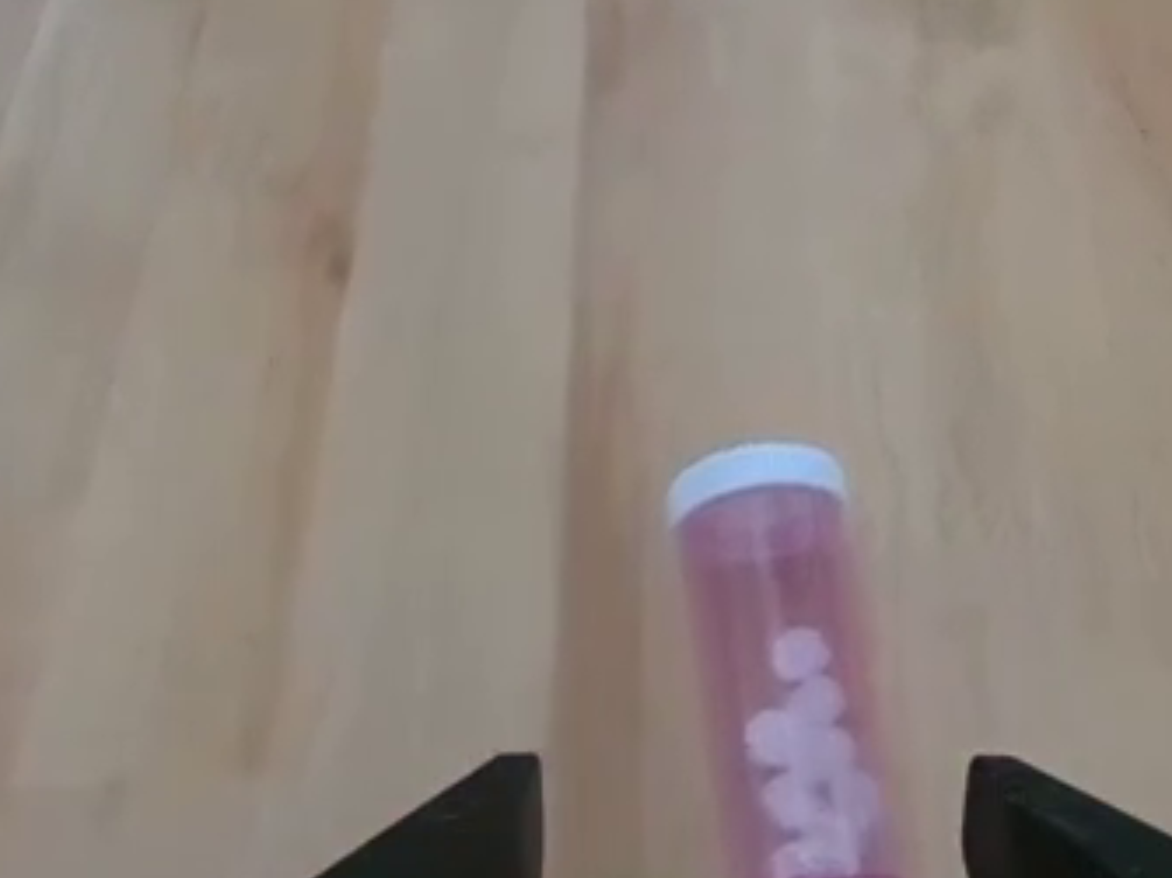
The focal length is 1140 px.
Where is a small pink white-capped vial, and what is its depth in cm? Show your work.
Pixel: (757, 501)
Endpoints: (707, 692), (866, 670)
Apparent span = √((866 - 707)² + (692 - 670)²) = 161 px
Actual span ≈ 2.4 cm
Depth = focal length · actual span / apparent span = 1140 · 2.4 / 161 = 17.0 cm
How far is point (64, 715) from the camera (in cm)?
18.9
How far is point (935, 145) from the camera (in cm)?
20.9
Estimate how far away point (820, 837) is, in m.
0.152
